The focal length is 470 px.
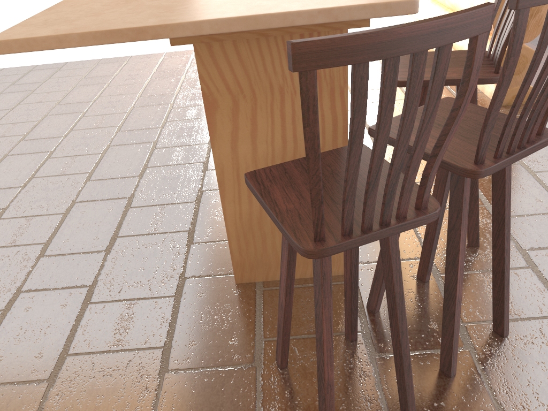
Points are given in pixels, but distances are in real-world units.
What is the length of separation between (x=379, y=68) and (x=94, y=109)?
2780mm

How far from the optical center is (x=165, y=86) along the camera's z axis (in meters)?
4.84

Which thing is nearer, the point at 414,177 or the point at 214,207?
the point at 414,177

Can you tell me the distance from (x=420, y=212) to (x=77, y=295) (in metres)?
1.78

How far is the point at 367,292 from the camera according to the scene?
83.7 inches

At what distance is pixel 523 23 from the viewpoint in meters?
1.03

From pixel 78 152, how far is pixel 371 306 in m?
2.67

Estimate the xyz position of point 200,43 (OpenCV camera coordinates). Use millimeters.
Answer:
(-253, -561, 1646)

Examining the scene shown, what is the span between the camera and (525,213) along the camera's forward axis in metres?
2.51

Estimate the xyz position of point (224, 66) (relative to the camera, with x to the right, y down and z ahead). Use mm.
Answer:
(-176, -496, 1690)

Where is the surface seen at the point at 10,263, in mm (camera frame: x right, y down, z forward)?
(-1413, 311, 2543)

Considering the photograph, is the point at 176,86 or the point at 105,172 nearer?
the point at 105,172

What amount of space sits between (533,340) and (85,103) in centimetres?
426

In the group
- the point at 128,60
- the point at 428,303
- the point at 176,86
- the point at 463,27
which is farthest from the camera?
the point at 128,60

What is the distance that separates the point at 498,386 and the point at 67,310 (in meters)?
1.83

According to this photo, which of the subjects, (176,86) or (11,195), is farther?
(176,86)

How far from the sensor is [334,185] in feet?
4.18

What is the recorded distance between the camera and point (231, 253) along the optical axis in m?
2.15

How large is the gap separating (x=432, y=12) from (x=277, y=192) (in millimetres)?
4381

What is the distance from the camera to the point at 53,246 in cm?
264

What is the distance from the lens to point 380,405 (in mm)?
1658

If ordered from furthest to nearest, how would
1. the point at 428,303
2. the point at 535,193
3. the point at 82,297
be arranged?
the point at 535,193
the point at 82,297
the point at 428,303

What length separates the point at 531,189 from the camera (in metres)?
2.69
